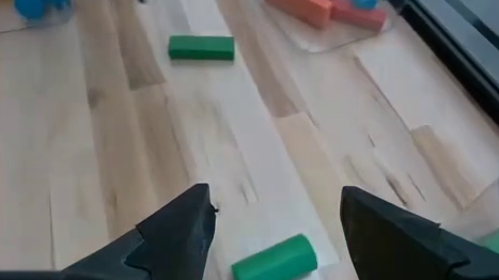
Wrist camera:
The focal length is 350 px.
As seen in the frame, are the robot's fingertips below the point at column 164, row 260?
no
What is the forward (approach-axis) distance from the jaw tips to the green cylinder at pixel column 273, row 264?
11.1 centimeters
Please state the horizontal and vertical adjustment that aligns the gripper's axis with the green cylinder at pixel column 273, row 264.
0.9 centimeters right, 12.0 centimeters down
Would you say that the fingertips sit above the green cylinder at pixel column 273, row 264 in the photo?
yes
